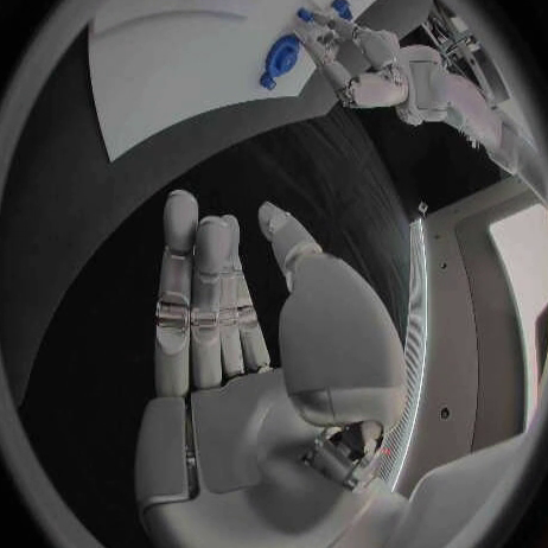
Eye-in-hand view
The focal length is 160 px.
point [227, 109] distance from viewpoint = 20.3 cm
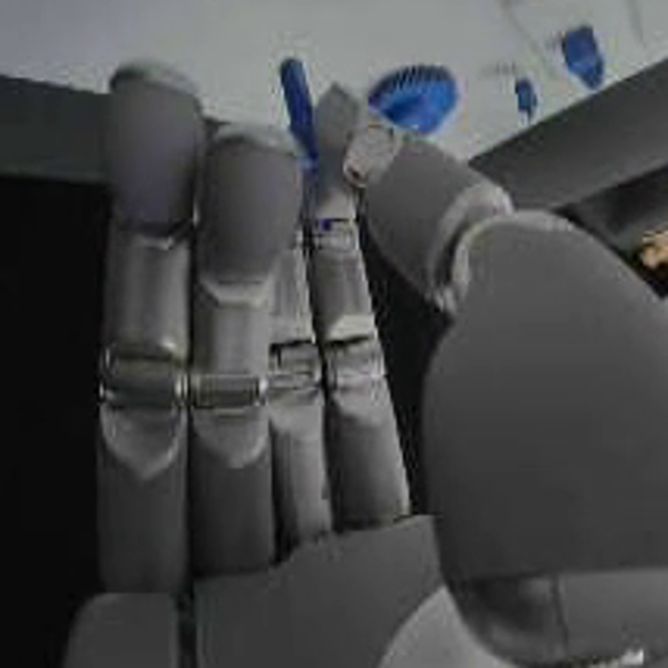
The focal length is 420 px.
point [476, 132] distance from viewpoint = 33.9 cm
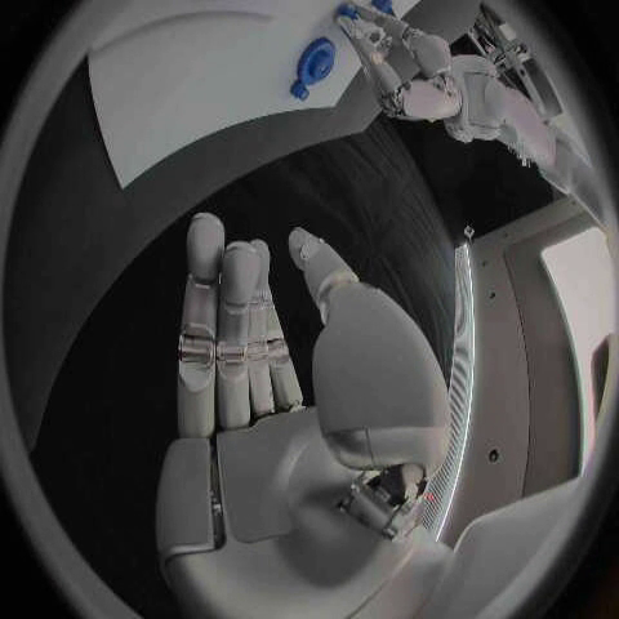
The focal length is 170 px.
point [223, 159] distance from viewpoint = 20.6 cm
